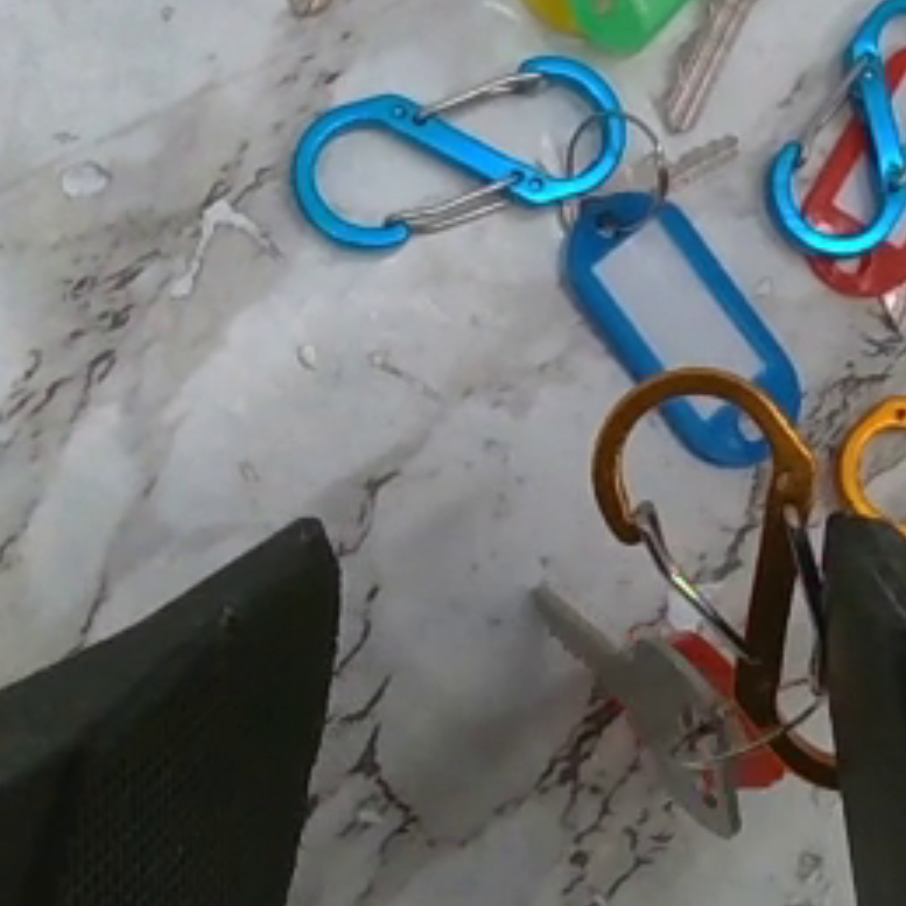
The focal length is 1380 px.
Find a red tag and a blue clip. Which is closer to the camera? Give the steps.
Red tag: pixel (886, 271), depth ~ 22.9 cm
Blue clip: pixel (512, 183), depth ~ 20.6 cm
Compare the depths: 20.6 < 22.9
Closer to the camera: blue clip
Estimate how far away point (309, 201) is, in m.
0.197
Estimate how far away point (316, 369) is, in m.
0.199
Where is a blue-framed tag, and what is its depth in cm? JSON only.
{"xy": [645, 274], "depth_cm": 21.5}
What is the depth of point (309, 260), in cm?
20.1
